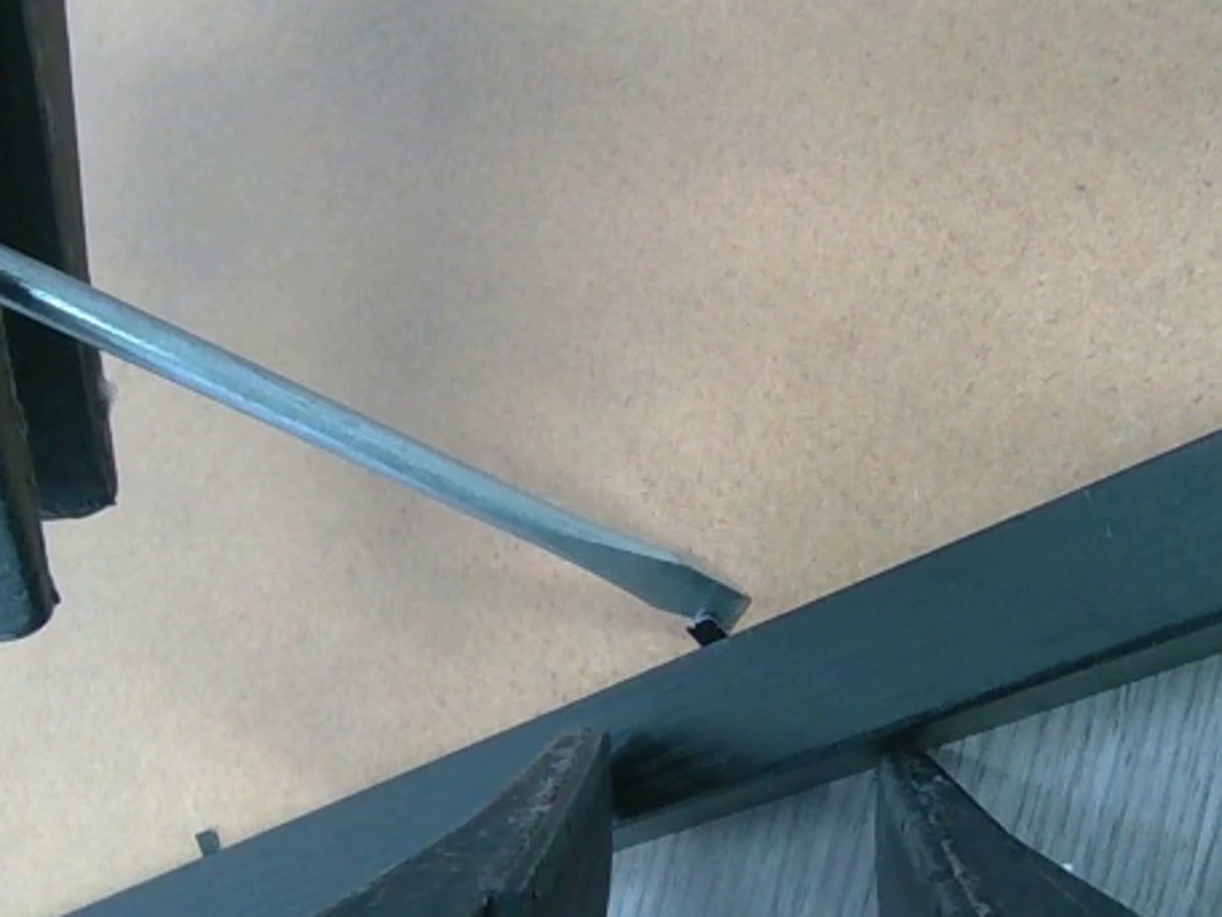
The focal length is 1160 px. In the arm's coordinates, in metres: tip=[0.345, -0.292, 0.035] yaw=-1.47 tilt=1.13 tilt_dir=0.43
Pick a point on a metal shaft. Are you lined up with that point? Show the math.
Metal shaft: at (41, 292)
Where the gripper would land if it went straight down: (741, 766)
Gap right in the picture ≈ -0.024 m
Gap up in the picture ≈ 0.041 m
Picture right, in the arm's axes = (cos(yaw), sin(yaw)) = (cos(-1.47), sin(-1.47)) = (0.101, -0.995)
Picture up, in the arm's axes = (-sin(yaw), cos(yaw)) = (0.995, 0.101)
Move = gap right × picture right + gap up × picture up = -0.024 × (0.101, -0.995) + 0.041 × (0.995, 0.101) = (0.038, 0.028) m
Goal = tip + move = (0.345, -0.292) + (0.038, 0.028) = (0.383, -0.264) m
Length of the move = √(0.038² + 0.028²) = 0.047 m
Lined up (within 0.02 m)? 0.047 ≥ 0.02, so no
